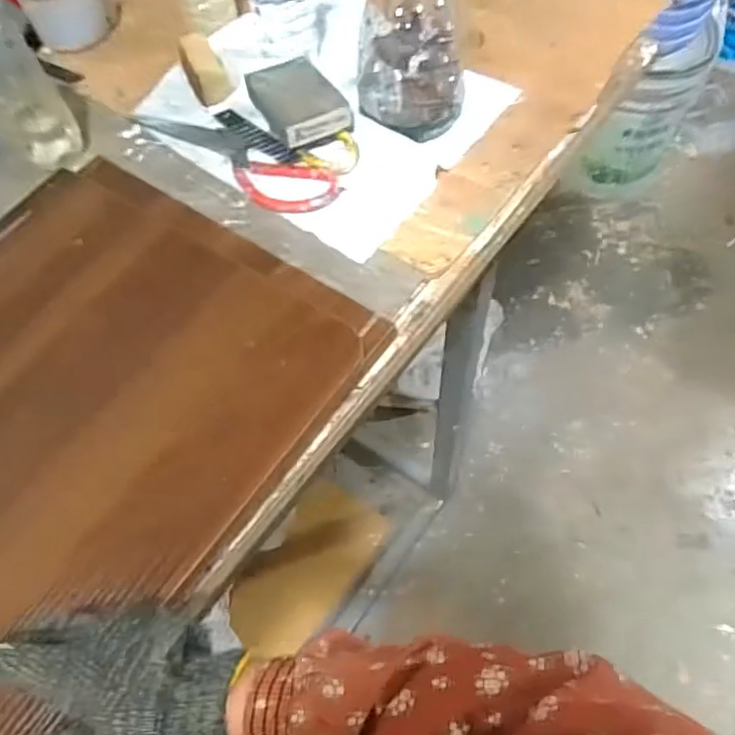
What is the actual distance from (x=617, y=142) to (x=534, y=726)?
151.5 cm

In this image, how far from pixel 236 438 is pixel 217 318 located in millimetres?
111

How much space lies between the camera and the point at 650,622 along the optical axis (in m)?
1.16

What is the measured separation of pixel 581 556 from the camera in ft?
3.99

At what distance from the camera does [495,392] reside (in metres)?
1.43

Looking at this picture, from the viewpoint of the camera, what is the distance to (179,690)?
0.30m

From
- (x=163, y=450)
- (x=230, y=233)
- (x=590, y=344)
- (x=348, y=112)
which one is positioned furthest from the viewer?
(x=590, y=344)

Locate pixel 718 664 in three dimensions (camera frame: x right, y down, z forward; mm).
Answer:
(690, 587, 1114)

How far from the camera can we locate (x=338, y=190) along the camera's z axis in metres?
0.59

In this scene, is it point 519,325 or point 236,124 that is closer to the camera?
point 236,124

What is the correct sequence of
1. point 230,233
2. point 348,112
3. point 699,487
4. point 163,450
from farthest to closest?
point 699,487 → point 348,112 → point 230,233 → point 163,450

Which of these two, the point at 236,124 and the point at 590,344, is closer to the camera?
the point at 236,124

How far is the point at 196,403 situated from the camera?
452 millimetres

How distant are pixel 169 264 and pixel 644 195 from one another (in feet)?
4.73

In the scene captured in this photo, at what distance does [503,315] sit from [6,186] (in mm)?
1111

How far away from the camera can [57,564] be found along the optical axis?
1.290 ft

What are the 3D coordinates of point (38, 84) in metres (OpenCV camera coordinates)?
(-0.284, -0.239, 0.575)

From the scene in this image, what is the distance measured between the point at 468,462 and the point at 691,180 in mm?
990

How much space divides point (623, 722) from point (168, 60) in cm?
74.8

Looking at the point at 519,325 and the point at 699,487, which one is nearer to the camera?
the point at 699,487

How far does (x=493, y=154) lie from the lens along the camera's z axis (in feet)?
1.98

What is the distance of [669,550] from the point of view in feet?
3.96

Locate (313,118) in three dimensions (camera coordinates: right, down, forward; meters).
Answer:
(-0.048, -0.223, 0.598)
